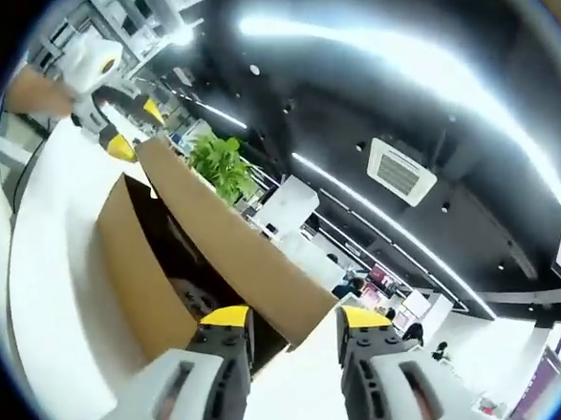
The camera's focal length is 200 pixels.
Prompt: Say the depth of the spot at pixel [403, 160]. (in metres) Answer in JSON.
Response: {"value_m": 2.04}

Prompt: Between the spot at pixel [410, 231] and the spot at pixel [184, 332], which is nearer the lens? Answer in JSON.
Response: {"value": "spot at pixel [184, 332]"}

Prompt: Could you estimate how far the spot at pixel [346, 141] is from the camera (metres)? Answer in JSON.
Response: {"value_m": 2.91}

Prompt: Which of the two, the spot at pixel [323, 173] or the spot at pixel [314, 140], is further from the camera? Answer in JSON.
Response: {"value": "spot at pixel [323, 173]"}

